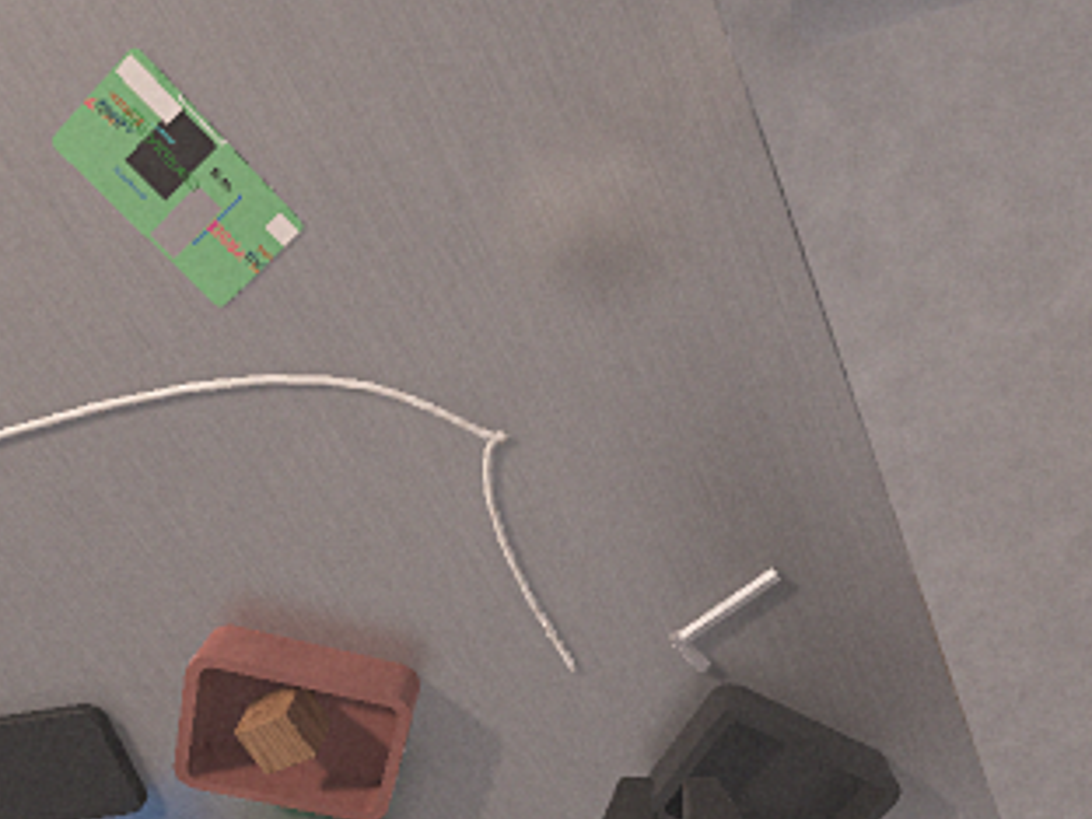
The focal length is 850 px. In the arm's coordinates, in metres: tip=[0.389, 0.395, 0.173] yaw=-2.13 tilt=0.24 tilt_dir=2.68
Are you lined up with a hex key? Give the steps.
Hex key: at (715, 617)
Where the gripper would land: (619, 399)
Error right in the image ~ 0.048 m
Error up in the image ~ -0.115 m
Image right, in the arm's axes = (cos(yaw), sin(yaw)) = (cos(-2.13), sin(-2.13)) = (-0.531, -0.848)
Image up, in the arm's axes = (-sin(yaw), cos(yaw)) = (0.848, -0.531)
Move = error right * image right + error up * image up = 0.048 * (-0.531, -0.848) + (-0.115) * (0.848, -0.531) = (-0.123, 0.020) m
Goal = tip + move = (0.389, 0.395) + (-0.123, 0.020) = (0.266, 0.415) m
Distance to move = sqrt((-0.123)**2 + 0.020**2) = 0.125 m
Lined up (within 0.02 m)? 0.125 >= 0.02, so no
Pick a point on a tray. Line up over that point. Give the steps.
Tray: at (344, 740)
Where the gripper would land: (619, 399)
Error right in the image ~ -0.151 m
Error up in the image ~ -0.192 m
Image right, in the arm's axes = (cos(yaw), sin(yaw)) = (cos(-2.13), sin(-2.13)) = (-0.531, -0.848)
Image up, in the arm's axes = (-sin(yaw), cos(yaw)) = (0.848, -0.531)
Move = error right * image right + error up * image up = -0.151 * (-0.531, -0.848) + (-0.192) * (0.848, -0.531) = (-0.083, 0.230) m
Goal = tip + move = (0.389, 0.395) + (-0.083, 0.230) = (0.306, 0.625) m
Distance to move = sqrt((-0.083)**2 + 0.230**2) = 0.245 m
Lined up already (within 0.02 m)? 0.245 >= 0.02, so no
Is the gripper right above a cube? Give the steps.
Cube: at (285, 729)
Where the gripper would land: (619, 399)
Error right in the image ~ -0.169 m
Error up in the image ~ -0.159 m
Image right, in the arm's axes = (cos(yaw), sin(yaw)) = (cos(-2.13), sin(-2.13)) = (-0.531, -0.848)
Image up, in the arm's axes = (-sin(yaw), cos(yaw)) = (0.848, -0.531)
Move = error right * image right + error up * image up = -0.169 * (-0.531, -0.848) + (-0.159) * (0.848, -0.531) = (-0.045, 0.228) m
Goal = tip + move = (0.389, 0.395) + (-0.045, 0.228) = (0.344, 0.623) m
Distance to move = sqrt((-0.045)**2 + 0.228**2) = 0.232 m
Lined up (within 0.02 m)? 0.232 >= 0.02, so no
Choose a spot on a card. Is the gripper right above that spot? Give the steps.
Card: at (176, 180)
Where the gripper would land: (619, 399)
Error right in the image ~ -0.180 m
Error up in the image ~ 0.095 m
Image right, in the arm's axes = (cos(yaw), sin(yaw)) = (cos(-2.13), sin(-2.13)) = (-0.531, -0.848)
Image up, in the arm's axes = (-sin(yaw), cos(yaw)) = (0.848, -0.531)
Move = error right * image right + error up * image up = -0.180 * (-0.531, -0.848) + 0.095 * (0.848, -0.531) = (0.176, 0.102) m
Goal = tip + move = (0.389, 0.395) + (0.176, 0.102) = (0.565, 0.497) m
Distance to move = sqrt(0.176**2 + 0.102**2) = 0.203 m
Lined up (within 0.02 m)? 0.203 >= 0.02, so no
